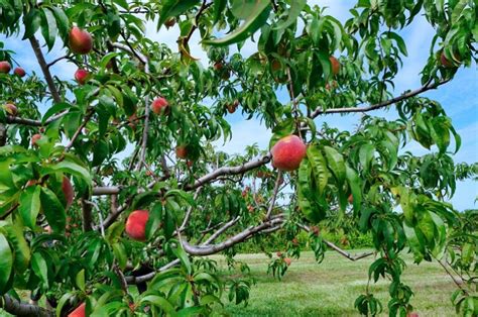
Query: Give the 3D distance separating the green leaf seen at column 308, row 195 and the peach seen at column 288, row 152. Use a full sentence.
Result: The distance from the green leaf seen at column 308, row 195 to the peach seen at column 288, row 152 is 0.1 meters.
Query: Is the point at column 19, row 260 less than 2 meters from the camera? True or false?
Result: True.
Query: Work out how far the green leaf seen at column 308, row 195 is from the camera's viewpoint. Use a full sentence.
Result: The green leaf seen at column 308, row 195 has a depth from the camera of 1.1 meters.
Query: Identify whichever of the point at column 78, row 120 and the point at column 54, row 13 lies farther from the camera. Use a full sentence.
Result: Comparing the point at column 54, row 13 and the point at column 78, row 120, the more distant object is the point at column 54, row 13.
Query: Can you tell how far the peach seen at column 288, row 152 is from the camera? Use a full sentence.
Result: The peach seen at column 288, row 152 lies at roughly 1.2 meters from the camera.
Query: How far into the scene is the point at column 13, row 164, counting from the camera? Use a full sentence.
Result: The depth of the point at column 13, row 164 is 1.2 meters.
